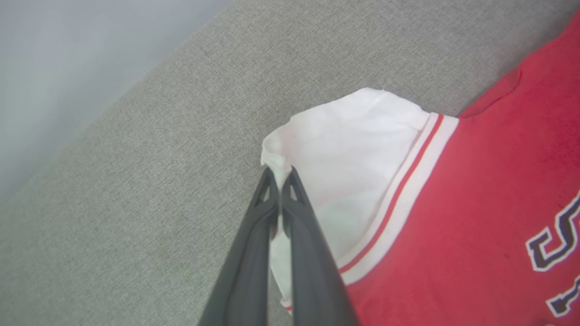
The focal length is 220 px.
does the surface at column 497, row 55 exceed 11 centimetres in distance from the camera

Yes

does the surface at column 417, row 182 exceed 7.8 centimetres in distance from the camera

Yes

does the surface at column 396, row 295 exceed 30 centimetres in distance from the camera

No

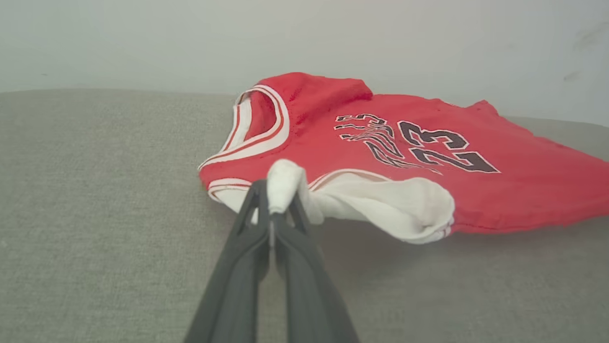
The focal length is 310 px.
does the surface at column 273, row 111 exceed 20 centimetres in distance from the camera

Yes

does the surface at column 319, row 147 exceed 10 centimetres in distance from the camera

Yes

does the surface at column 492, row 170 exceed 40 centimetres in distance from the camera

No

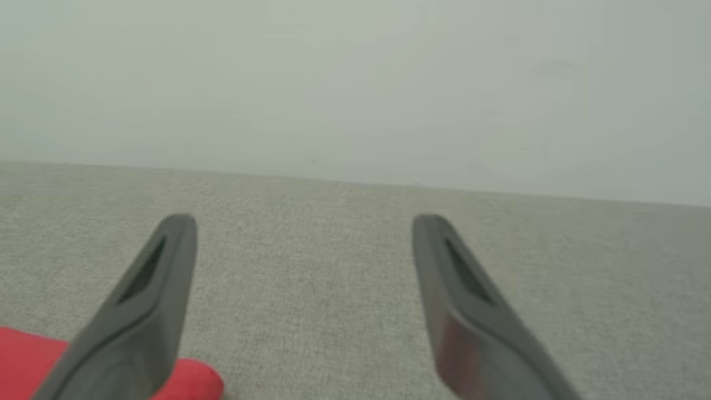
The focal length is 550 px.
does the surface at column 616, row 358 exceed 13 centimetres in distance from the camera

Yes

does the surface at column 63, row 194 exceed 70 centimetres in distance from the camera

No

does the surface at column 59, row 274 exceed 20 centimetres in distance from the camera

Yes

